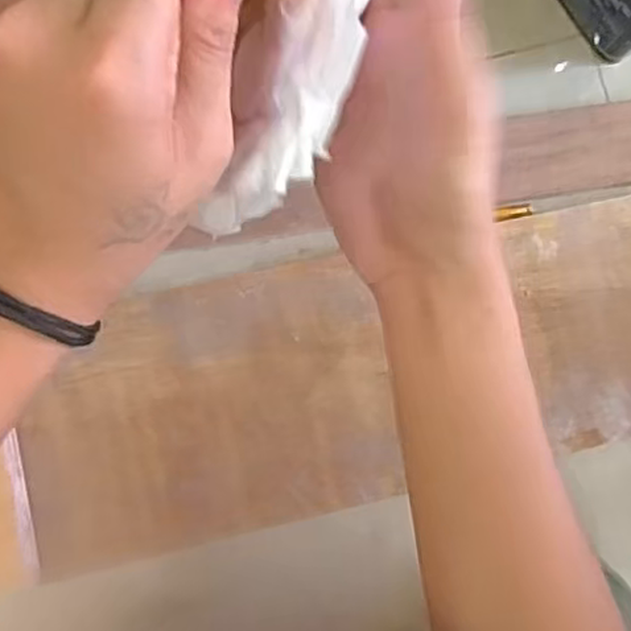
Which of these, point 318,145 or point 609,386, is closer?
point 318,145

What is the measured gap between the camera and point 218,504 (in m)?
0.588

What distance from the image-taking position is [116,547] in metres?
0.595

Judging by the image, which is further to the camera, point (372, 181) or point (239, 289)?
point (239, 289)

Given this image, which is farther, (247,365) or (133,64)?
(247,365)

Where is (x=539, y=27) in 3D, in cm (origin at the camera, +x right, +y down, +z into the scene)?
(18.3, -23.8, 59.7)

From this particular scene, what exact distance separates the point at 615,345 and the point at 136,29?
0.478 metres

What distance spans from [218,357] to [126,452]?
3.62 inches

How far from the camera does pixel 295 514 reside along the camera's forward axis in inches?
22.91

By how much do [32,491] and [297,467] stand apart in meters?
0.185

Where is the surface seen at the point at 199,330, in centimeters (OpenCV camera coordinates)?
(-8.2, 0.9, 58.2)

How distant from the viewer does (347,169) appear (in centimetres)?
28.2

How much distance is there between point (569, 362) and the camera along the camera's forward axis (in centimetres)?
56.9

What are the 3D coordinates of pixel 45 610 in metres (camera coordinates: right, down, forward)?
(-0.188, 0.207, 0.603)

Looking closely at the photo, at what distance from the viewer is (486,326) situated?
268mm

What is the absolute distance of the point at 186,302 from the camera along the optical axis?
1.901 feet

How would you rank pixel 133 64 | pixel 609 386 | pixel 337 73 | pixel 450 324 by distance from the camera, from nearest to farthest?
pixel 133 64 → pixel 337 73 → pixel 450 324 → pixel 609 386

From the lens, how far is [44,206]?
0.662 ft

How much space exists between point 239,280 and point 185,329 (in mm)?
52

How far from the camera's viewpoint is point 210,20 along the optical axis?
0.198 metres

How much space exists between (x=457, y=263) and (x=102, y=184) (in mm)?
115

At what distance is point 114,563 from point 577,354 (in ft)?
1.217

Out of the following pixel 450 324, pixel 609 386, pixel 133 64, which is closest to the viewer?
pixel 133 64
